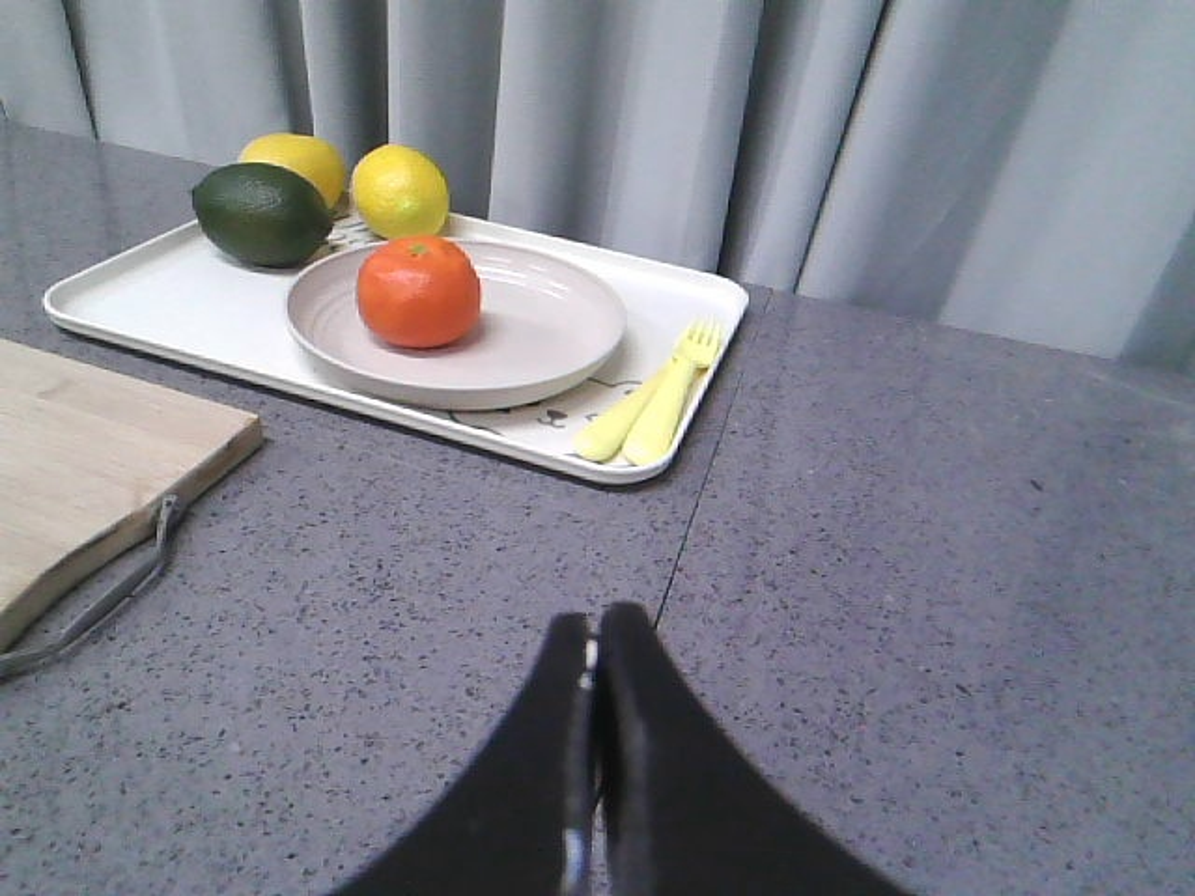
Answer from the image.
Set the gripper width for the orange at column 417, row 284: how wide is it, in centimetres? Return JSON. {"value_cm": 6.8}
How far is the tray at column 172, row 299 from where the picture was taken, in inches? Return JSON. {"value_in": 22.4}
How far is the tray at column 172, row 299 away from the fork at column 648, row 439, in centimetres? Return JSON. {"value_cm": 31.4}
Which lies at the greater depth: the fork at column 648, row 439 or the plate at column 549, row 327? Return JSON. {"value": "plate"}
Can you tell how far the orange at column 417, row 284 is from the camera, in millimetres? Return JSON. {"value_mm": 506}
